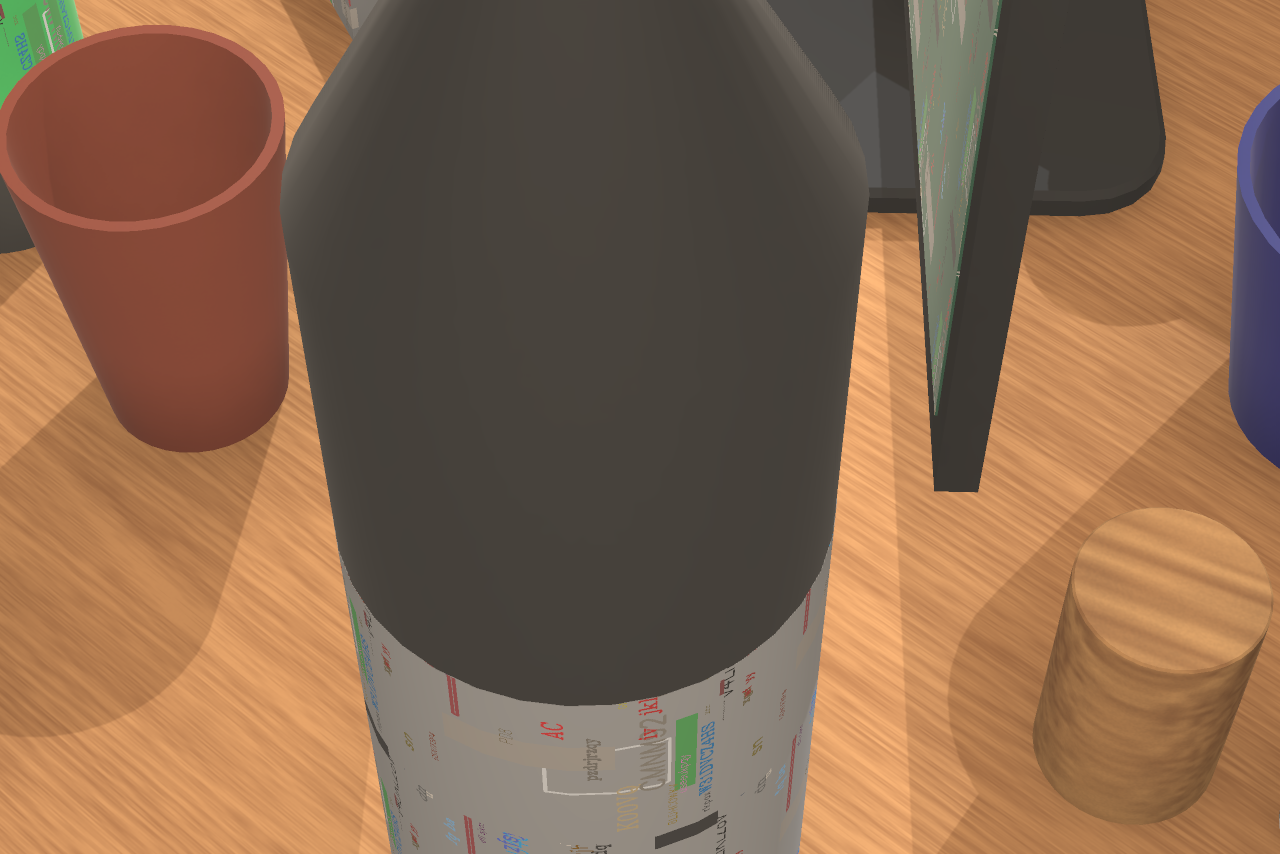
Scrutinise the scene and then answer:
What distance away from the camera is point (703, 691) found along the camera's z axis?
400 mm

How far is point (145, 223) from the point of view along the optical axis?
0.541 m

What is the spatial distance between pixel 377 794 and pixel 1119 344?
9.17 inches

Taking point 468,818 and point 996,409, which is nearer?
point 468,818

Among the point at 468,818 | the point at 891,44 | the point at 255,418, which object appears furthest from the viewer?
the point at 891,44

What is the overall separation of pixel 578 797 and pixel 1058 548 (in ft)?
0.721

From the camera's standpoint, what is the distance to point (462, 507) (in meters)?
0.356

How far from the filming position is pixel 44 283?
25.84 inches

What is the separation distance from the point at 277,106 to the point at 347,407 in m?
0.222

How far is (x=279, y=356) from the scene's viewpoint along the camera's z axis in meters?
0.614

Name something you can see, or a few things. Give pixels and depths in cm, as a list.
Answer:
- cylinder (1149, 663): 50.3 cm

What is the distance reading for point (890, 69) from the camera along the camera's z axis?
693 mm

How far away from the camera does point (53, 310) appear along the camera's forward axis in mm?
650

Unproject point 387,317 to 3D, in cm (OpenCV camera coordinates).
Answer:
(-3.5, -1.5, 33.6)

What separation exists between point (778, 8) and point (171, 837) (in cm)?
30.6

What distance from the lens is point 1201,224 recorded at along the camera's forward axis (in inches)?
26.34

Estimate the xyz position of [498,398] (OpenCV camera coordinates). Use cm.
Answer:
(-2.0, -0.4, 33.3)

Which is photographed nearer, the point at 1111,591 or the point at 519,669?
the point at 519,669
